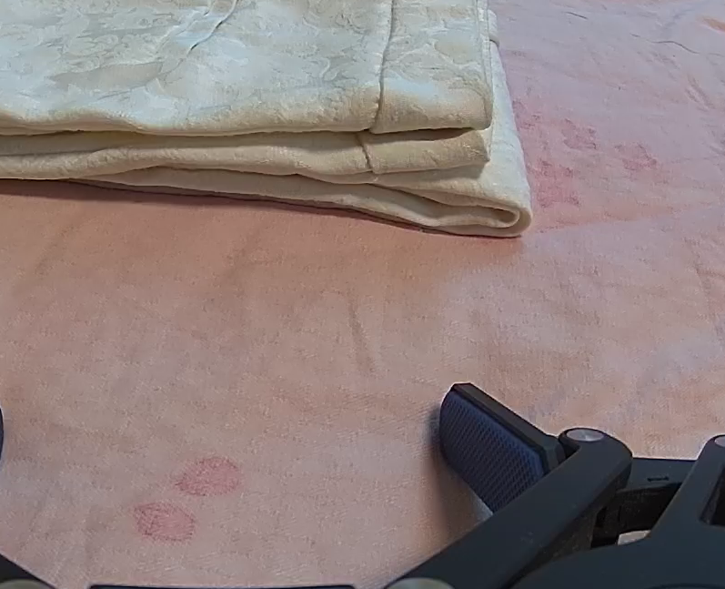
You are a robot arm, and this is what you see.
**Pixel (344, 113) from pixel (200, 203), distance (m)? Reply in plain English.**
Just about 0.051 meters.

**pixel (696, 441) further than 0.063 meters from cam
Return a boolean.**
True

**When you look at this picture and think about how far things are from the camera, which would you say is nearer, pixel (283, 391) or pixel (189, 186)? Reply in plain English.**
That would be pixel (283, 391).

**Along the camera's depth axis, how much farther is pixel (200, 203) than pixel (485, 567) (m)? Reply in plain English.**
That's about 0.128 meters.

